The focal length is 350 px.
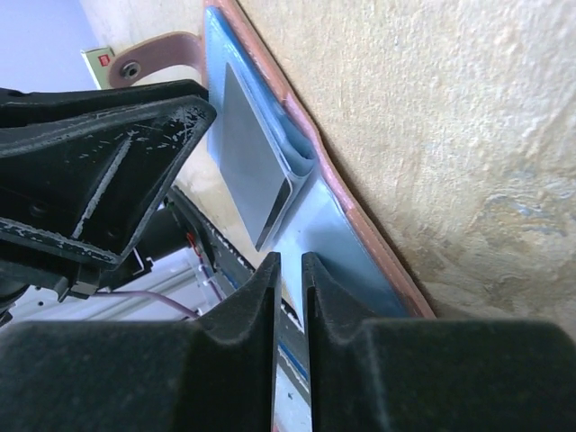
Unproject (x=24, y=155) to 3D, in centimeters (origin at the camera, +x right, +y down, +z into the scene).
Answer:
(-9.6, -2.3, 12.5)

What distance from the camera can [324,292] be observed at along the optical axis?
97mm

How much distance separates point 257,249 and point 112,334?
15.6 cm

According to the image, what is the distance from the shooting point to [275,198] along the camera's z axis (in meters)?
0.140

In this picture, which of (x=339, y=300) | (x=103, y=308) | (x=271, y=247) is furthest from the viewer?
(x=103, y=308)

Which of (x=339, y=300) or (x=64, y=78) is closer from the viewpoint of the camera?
(x=339, y=300)

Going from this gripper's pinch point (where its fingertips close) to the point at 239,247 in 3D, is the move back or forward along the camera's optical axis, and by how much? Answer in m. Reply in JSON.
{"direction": "forward", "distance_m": 0.155}

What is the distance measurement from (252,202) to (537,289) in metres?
0.122

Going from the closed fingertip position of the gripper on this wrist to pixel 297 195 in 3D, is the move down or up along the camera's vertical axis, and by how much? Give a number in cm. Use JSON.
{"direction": "up", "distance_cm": 2.5}

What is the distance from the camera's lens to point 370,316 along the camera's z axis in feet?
0.271

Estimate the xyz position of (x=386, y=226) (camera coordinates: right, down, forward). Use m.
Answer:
(0.027, 0.002, 0.104)

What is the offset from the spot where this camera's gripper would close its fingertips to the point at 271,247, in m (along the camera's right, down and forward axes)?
(-0.011, -0.001, 0.044)

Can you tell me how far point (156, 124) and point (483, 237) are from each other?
12.1cm

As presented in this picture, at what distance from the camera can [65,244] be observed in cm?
14.5

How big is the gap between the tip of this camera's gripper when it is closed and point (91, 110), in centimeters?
10.8

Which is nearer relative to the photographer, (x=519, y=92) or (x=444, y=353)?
(x=444, y=353)

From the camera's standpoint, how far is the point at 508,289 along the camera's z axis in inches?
2.97

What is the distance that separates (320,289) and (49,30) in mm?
687

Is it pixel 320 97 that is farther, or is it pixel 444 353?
pixel 320 97

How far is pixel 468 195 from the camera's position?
0.074 m

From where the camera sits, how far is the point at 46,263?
0.493 feet

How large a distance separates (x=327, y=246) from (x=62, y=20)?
66.4cm

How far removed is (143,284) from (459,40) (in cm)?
82.5

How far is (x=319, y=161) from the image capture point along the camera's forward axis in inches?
4.45

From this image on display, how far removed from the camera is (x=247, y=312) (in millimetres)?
83

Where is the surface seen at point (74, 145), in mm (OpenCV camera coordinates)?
(-82, -28, 130)

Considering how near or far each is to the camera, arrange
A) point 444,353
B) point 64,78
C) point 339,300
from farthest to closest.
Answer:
point 64,78, point 339,300, point 444,353
